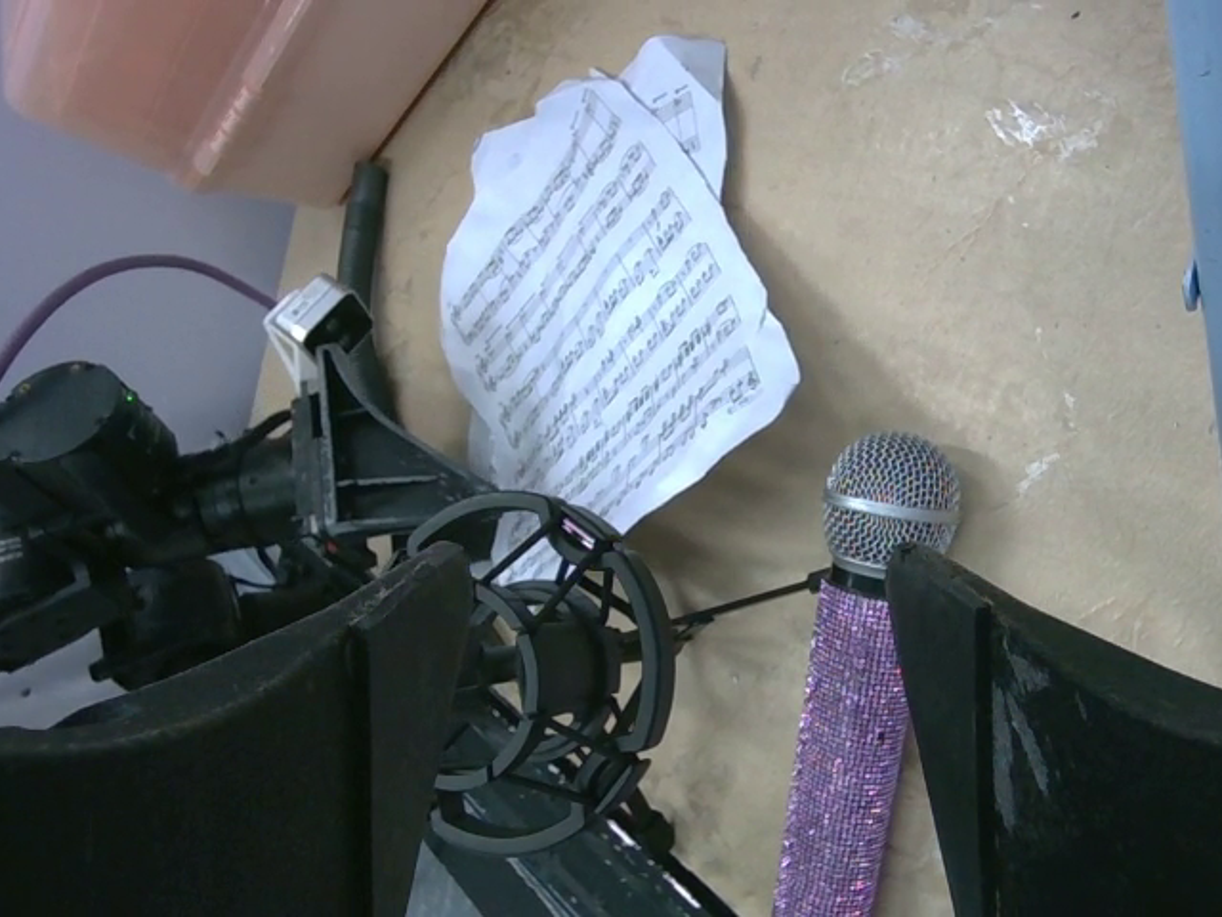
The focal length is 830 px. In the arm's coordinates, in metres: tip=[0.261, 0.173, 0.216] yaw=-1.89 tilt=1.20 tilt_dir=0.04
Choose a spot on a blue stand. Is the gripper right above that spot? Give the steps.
Blue stand: at (1215, 75)
Spot straight below the gripper: (1056, 581)
Offset right in the image ≈ 0.086 m
Offset up in the image ≈ 0.072 m
Image right, in the arm's axes = (cos(yaw), sin(yaw)) = (cos(-1.89), sin(-1.89)) = (-0.314, -0.949)
Image up, in the arm's axes = (-sin(yaw), cos(yaw)) = (0.949, -0.314)
Move = offset right × image right + offset up × image up = 0.086 × (-0.314, -0.949) + 0.072 × (0.949, -0.314) = (0.041, -0.104) m
Goal = tip + move = (0.261, 0.173) + (0.041, -0.104) = (0.302, 0.069) m
Distance to move = √(0.041² + (-0.104)²) = 0.112 m
Lined up (within 0.02 m)? 0.112 ≥ 0.02, so no
